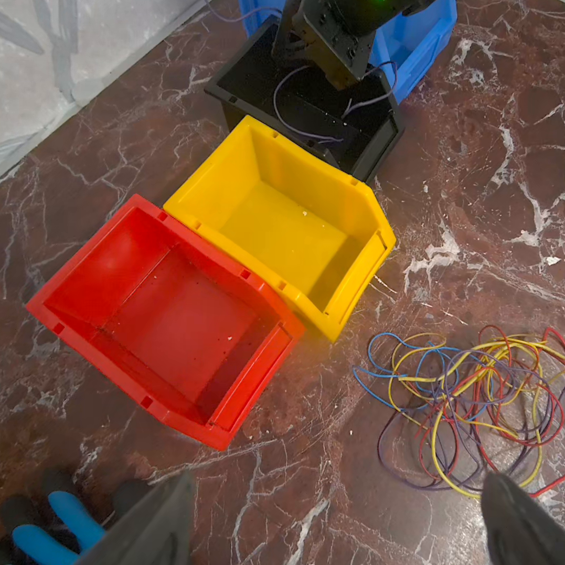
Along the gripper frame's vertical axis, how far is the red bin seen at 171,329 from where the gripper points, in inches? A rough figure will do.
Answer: 4 in down
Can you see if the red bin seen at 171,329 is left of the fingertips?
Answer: yes
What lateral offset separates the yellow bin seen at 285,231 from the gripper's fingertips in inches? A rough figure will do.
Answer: 2 in left
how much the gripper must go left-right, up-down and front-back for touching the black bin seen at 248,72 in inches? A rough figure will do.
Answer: 4 in left, then 5 in up, then 15 in forward
